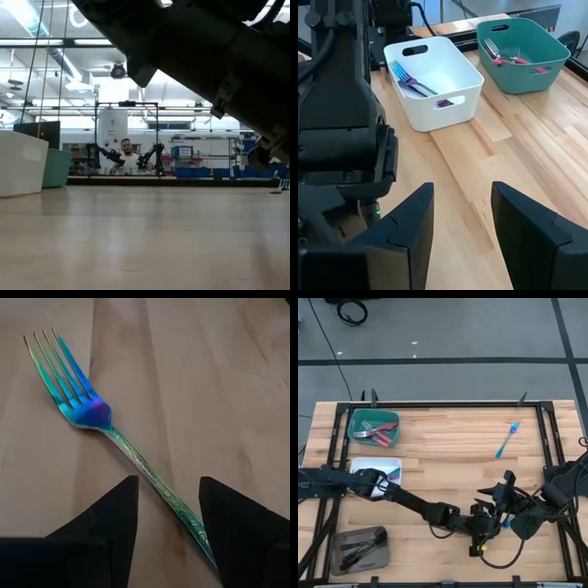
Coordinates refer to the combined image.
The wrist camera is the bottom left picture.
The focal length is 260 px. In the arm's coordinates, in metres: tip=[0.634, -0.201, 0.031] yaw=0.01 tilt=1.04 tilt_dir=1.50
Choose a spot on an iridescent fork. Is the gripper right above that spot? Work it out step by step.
Iridescent fork: at (101, 420)
Where the gripper would land: (168, 504)
Offset right in the image ≈ -0.036 m
Offset up in the image ≈ 0.043 m
Image right, in the arm's axes = (cos(yaw), sin(yaw)) = (cos(0.01), sin(0.01)) = (1.000, 0.010)
Image up, in the arm's axes = (-sin(yaw), cos(yaw)) = (-0.010, 1.000)
Move = offset right × image right + offset up × image up = -0.036 × (1.000, 0.010) + 0.043 × (-0.010, 1.000) = (-0.036, 0.043) m
Goal = tip + move = (0.634, -0.201) + (-0.036, 0.043) = (0.598, -0.158) m
Distance to move = √((-0.036)² + 0.043²) = 0.056 m
Lined up (within 0.02 m)? 0.056 ≥ 0.02, so no
